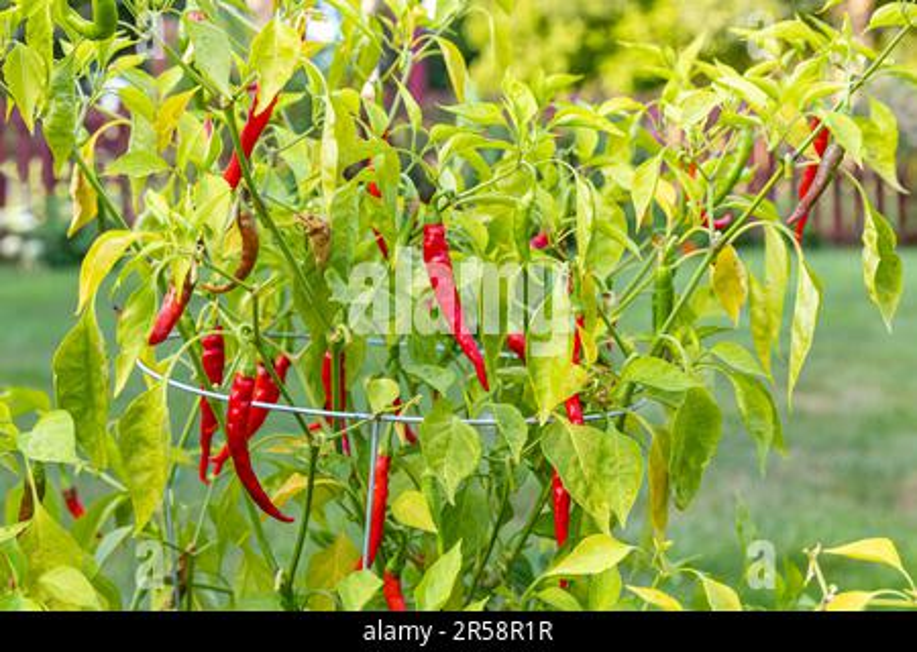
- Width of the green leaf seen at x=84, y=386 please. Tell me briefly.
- Best guess: 0.03 metres.
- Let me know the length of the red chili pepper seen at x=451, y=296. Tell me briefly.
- 0.10 metres end to end.
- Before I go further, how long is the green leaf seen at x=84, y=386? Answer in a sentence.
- It measures roughly 0.08 metres.
